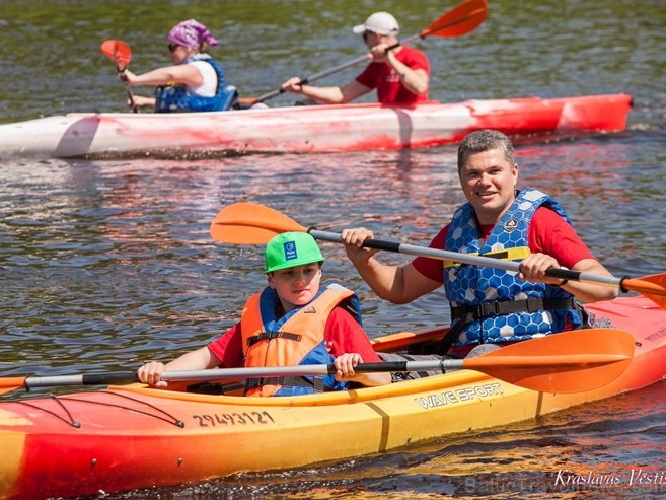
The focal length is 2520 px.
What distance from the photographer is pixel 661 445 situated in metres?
10.6

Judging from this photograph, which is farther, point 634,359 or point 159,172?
point 159,172

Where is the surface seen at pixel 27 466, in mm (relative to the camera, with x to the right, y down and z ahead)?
(-1099, 777, 9050)

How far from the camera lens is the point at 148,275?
15649 millimetres

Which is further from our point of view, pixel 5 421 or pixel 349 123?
pixel 349 123

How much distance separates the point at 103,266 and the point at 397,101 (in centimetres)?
783

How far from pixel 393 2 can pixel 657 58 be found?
27.3 ft

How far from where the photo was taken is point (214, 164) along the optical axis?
22153mm

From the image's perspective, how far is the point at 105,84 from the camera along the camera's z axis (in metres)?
28.8

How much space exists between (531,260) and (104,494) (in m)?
2.00

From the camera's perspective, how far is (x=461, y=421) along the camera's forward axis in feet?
35.2

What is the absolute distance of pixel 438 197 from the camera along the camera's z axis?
19764mm

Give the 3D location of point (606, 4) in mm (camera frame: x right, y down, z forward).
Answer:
(4157, -3726, 38234)

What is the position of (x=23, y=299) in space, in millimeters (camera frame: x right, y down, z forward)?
(-1800, 289, 14633)

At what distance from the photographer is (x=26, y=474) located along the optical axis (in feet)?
29.8

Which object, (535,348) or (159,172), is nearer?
(535,348)

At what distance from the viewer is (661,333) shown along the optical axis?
12.5 meters

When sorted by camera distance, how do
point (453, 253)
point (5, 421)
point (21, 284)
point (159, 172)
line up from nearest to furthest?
point (5, 421) < point (453, 253) < point (21, 284) < point (159, 172)

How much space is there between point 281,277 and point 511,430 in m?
1.38

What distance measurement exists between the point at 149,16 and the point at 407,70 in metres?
15.0

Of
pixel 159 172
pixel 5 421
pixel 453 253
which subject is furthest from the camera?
pixel 159 172

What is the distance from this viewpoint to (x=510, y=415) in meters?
11.0

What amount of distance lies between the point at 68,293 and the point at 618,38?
1953cm
